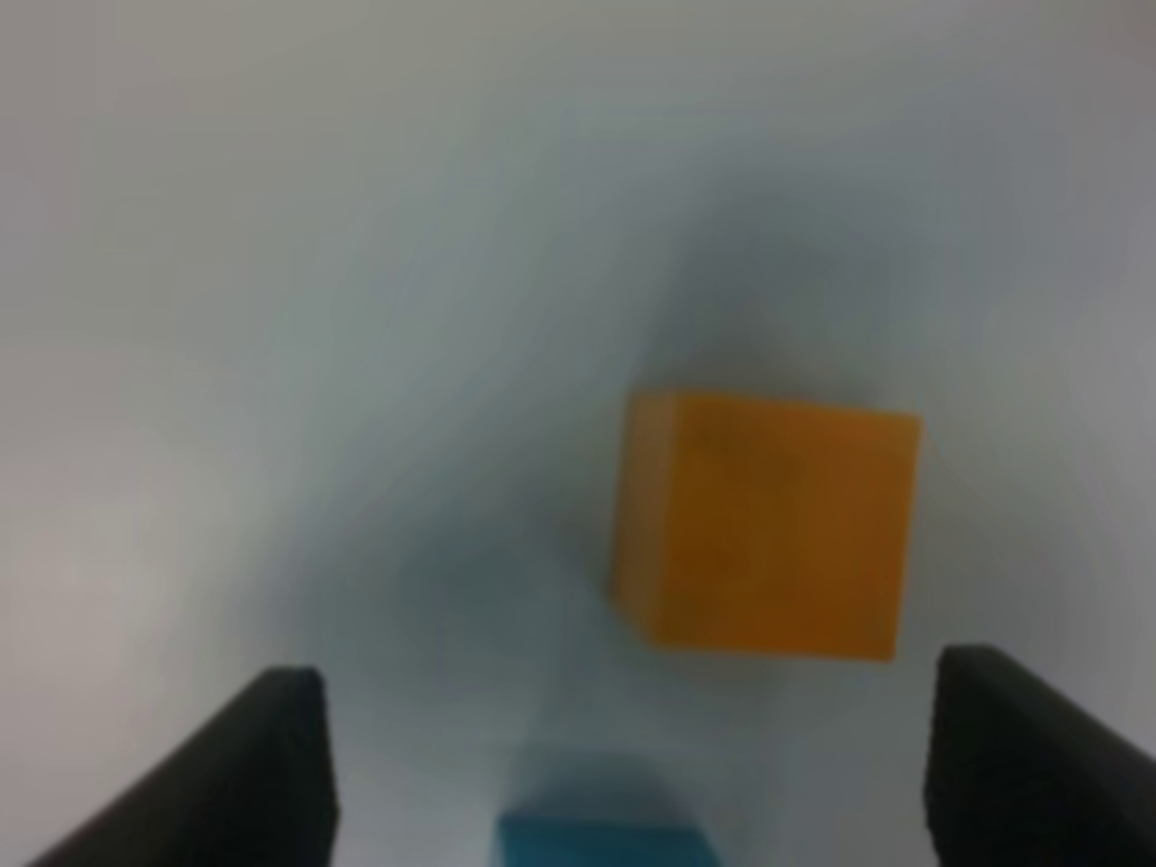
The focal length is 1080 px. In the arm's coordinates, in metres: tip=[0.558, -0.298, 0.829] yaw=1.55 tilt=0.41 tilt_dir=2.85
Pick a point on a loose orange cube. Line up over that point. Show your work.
Loose orange cube: pixel (768, 524)
Going straight down, the gripper lands at: (549, 613)
Offset right in the picture ≈ 0.029 m
Offset up in the picture ≈ 0.019 m
Picture right, in the arm's axes = (cos(yaw), sin(yaw)) = (cos(1.55), sin(1.55)) = (0.021, 1.000)
Picture up, in the arm's axes = (-sin(yaw), cos(yaw)) = (-1.000, 0.021)
Move = offset right × picture right + offset up × picture up = 0.029 × (0.021, 1.000) + 0.019 × (-1.000, 0.021) = (-0.018, 0.029) m
Goal = tip + move = (0.558, -0.298) + (-0.018, 0.029) = (0.540, -0.269) m
Length of the move = √((-0.018)² + 0.029²) = 0.034 m
Already lined up (within 0.02 m)? 0.034 ≥ 0.02, so no
